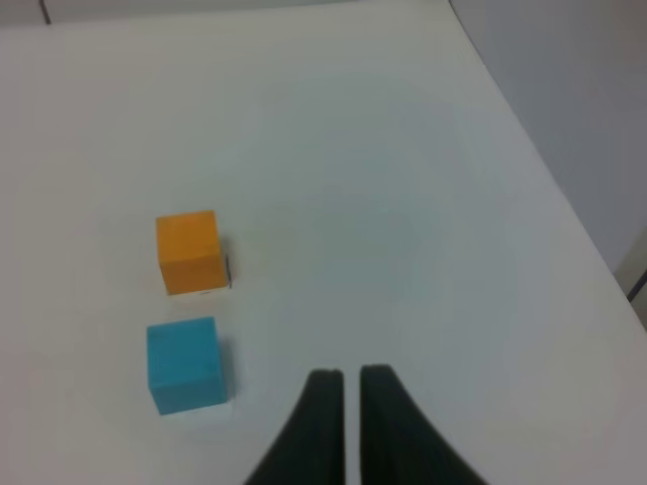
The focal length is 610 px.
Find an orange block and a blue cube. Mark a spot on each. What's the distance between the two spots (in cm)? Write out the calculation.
Orange block: pixel (189, 257), depth ≈ 41.0 cm
Blue cube: pixel (185, 369), depth ≈ 36.0 cm
Offset in the image plane ≈ 6.5 cm
Depth offset = 41.0 − 36.0 = 5.0 cm
Total distance = √(offset in the image plane² + depth offset²) = √(6.5² + 5.0²) = 8.2 cm
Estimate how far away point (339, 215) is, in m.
0.494
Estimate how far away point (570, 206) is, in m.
0.508
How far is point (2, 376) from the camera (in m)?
0.393
